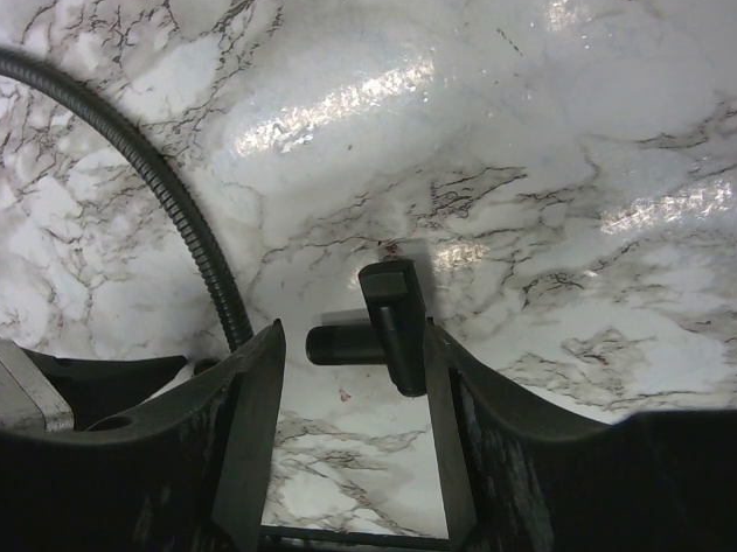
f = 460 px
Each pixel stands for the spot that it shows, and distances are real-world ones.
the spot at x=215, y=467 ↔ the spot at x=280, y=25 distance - 17.7 cm.
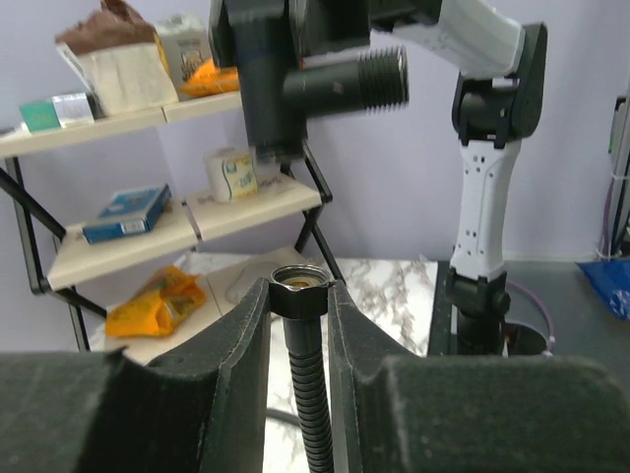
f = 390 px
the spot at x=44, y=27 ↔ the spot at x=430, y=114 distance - 77.6 cm.
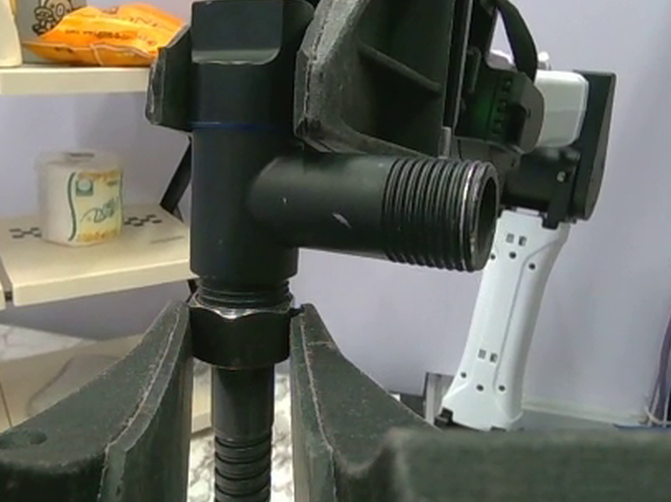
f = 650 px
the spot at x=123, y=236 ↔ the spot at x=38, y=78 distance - 25.2 cm.
